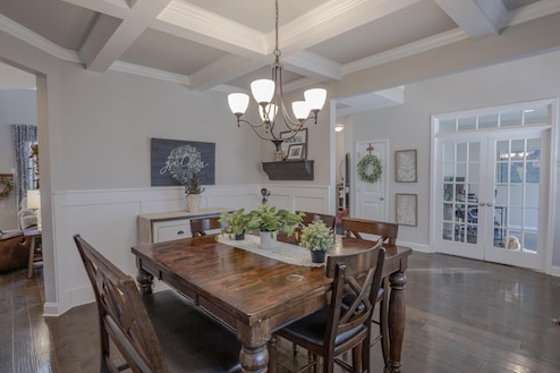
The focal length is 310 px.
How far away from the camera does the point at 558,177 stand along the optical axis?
3964mm

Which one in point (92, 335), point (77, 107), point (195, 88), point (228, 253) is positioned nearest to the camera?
point (228, 253)

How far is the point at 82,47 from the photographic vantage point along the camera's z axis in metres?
2.84

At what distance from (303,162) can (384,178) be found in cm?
227

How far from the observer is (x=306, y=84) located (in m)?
3.91

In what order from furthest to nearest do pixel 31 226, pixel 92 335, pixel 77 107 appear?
pixel 31 226 → pixel 77 107 → pixel 92 335

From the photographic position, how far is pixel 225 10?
2.35 meters

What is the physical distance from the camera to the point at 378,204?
5608 millimetres

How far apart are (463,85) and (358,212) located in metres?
2.67

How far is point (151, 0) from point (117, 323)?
6.11ft

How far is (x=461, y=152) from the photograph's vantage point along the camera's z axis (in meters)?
4.76

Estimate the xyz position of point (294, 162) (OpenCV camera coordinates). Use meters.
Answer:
(0.18, -0.31, 4.01)

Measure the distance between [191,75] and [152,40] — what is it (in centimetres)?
99

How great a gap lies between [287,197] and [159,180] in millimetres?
1686

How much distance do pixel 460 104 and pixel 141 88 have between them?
14.6 feet

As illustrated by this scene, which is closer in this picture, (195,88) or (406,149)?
(195,88)

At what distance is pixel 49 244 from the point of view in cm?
291

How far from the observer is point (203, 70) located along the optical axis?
3.54 meters

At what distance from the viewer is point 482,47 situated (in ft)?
8.42

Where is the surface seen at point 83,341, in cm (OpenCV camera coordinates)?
(-157, 124, 243)

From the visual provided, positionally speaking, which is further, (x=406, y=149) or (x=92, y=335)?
(x=406, y=149)

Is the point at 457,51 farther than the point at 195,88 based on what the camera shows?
No

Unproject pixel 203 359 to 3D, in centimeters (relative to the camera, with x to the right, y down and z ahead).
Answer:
(-33, 75, 132)
